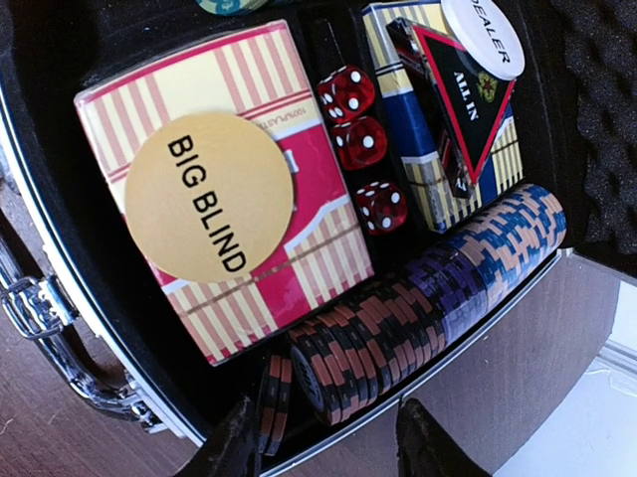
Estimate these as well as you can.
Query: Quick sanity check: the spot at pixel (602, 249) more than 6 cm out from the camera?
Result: yes
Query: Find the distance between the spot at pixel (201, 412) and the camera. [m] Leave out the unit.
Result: 0.089
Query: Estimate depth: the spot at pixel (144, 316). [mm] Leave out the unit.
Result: 82
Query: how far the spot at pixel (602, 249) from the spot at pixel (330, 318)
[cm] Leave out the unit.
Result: 15.7
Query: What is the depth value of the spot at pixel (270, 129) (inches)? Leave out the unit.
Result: 3.6
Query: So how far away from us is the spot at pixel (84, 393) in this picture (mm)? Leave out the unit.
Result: 94
